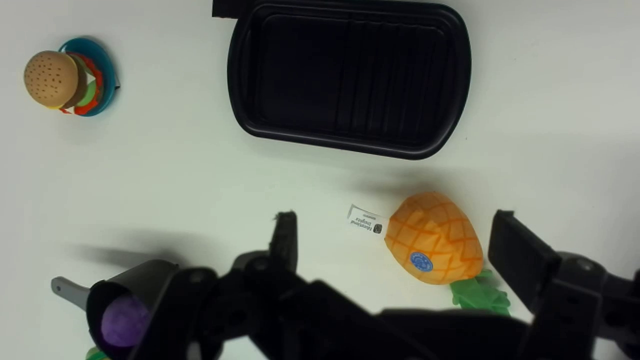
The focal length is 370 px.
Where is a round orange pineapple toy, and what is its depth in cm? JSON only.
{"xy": [432, 241], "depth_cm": 32.6}
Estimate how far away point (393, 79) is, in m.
0.395
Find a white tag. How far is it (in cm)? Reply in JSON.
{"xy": [363, 219], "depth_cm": 43.7}
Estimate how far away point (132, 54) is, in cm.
47.4
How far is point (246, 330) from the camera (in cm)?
11.7
